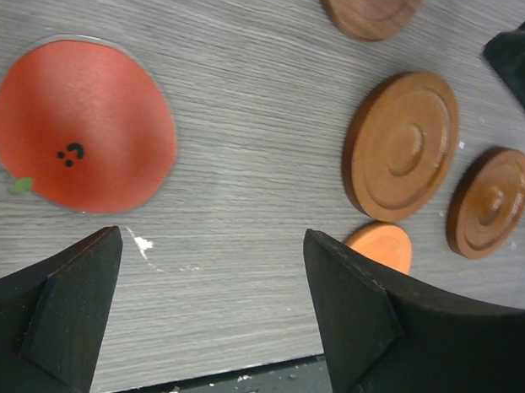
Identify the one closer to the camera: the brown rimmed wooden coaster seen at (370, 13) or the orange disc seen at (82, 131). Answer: It's the orange disc.
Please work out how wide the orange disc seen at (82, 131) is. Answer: Just about 3.3 inches.
